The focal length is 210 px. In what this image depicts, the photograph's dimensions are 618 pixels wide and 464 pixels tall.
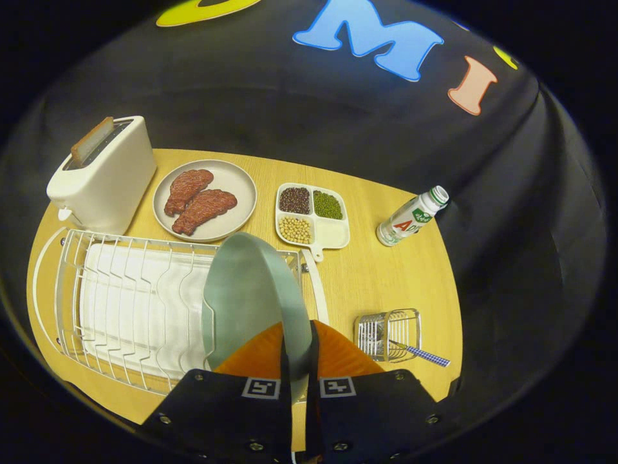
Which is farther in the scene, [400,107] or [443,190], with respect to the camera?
[400,107]

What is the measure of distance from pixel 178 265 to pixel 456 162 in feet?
3.016

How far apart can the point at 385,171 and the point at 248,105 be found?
1.665 ft

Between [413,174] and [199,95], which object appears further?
[413,174]

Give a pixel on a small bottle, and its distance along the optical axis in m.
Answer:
[412,215], 0.375 m

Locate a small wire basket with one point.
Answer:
[391,331]

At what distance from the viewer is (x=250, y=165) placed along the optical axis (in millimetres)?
467

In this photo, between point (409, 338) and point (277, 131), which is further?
point (277, 131)

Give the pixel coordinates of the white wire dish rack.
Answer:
(129, 303)

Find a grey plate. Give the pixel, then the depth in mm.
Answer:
(245, 187), 406 mm

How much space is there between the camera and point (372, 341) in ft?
0.918

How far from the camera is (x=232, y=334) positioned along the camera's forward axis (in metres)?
0.200

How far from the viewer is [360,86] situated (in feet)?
1.258

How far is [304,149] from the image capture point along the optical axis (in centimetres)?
57.4

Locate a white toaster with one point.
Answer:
(106, 174)

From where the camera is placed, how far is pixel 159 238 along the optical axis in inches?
11.96

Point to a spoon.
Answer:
(421, 353)

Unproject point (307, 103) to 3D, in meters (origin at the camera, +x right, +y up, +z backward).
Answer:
(-0.001, 0.361, -0.426)

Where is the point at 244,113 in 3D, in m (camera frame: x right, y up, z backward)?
(-0.155, 0.338, -0.424)

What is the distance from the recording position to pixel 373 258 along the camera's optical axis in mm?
438

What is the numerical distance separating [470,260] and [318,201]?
0.779 meters

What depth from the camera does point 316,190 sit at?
472mm

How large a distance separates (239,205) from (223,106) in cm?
29.8
